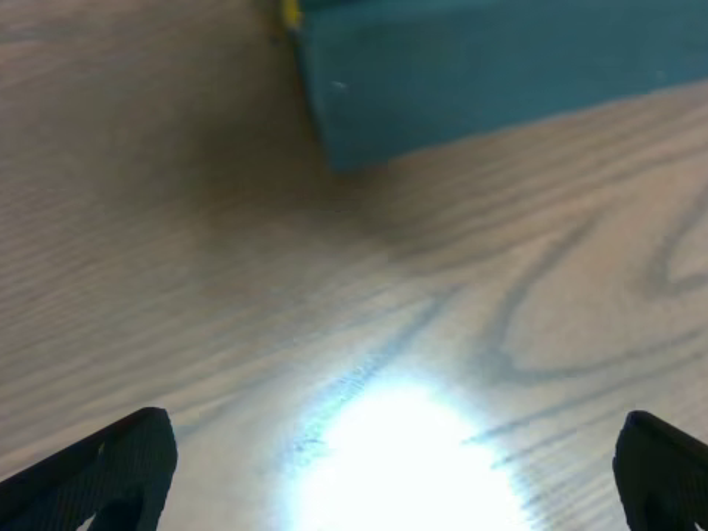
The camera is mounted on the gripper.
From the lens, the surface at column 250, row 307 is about 22.5 centimeters away.
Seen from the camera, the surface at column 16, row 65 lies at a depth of 22.3 centimeters.
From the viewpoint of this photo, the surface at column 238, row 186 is 22.6 centimeters away.
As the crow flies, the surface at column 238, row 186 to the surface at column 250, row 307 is 5.6 centimeters.
